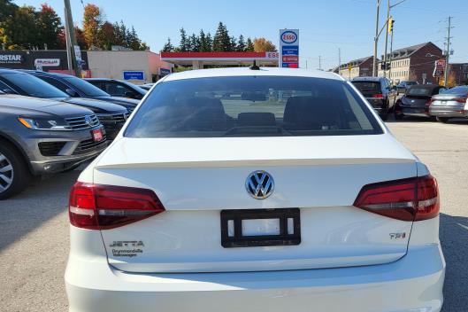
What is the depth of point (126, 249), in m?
1.739
